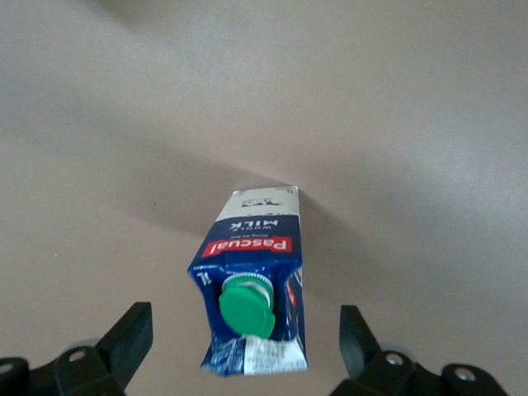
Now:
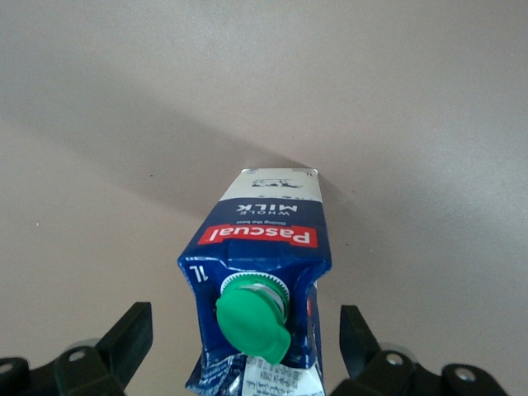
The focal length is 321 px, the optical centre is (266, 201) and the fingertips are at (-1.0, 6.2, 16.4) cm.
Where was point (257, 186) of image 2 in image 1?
[246, 206]
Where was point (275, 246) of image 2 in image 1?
[260, 253]
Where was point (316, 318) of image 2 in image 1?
[299, 309]
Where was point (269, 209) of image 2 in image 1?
[255, 225]
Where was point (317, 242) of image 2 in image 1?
[291, 247]
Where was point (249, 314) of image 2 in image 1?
[244, 305]
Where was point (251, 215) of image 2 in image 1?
[241, 231]
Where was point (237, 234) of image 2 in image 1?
[230, 247]
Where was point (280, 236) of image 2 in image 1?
[263, 245]
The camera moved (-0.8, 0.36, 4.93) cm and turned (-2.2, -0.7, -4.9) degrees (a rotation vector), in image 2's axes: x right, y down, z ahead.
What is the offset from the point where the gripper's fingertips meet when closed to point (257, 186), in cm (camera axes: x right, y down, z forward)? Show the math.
Same point in image 1: (246, 206)
Lens distortion: small
Without the rotation = (246, 206) rotated by (2.2, 0.7, 4.9) degrees = (250, 192)
Shift in x = 250 - 257 = -7 px, too small to triangulate
Depth ~ 24.7 cm
Right of the camera = (x - centre x) * depth / focal length = (257 - 266) * 24.7 / 321 = -0.7 cm
Down from the camera = (y - centre y) * depth / focal length = (186 - 201) * 24.7 / 321 = -1.2 cm
Offset = (right, down, depth) - fingertips = (-0.7, -1.2, 24.7) - (-1.0, 6.2, 16.4) = (0.3, -7.4, 8.3) cm
Between the fingers? no
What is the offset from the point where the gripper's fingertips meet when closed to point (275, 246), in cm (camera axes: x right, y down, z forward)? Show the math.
Same point in image 1: (260, 253)
Lens distortion: small
Without the rotation = (260, 253) rotated by (2.2, 0.7, 4.9) degrees = (260, 240)
Shift in x = 260 - 275 = -15 px
Pixels from centre = 260 - 266 = -6 px
Depth = (focal length * move right - pixels from centre * move ahead) / shift = (321 * (-0.8) - (-6) * 4.93) / (-15) = (-256.8 - (-29.58)) / (-15) = -227.22 / (-15) = 15.1 cm
Right of the camera = (x - centre x) * depth / focal length = (275 - 266) * 15.1 / 321 = 0.4 cm
Down from the camera = (y - centre y) * depth / focal length = (246 - 201) * 15.1 / 321 = 2.1 cm
Offset = (right, down, depth) - fingertips = (0.4, 2.1, 15.1) - (-1.0, 6.2, 16.4) = (1.4, -4.1, -1.3) cm
Between the fingers? no
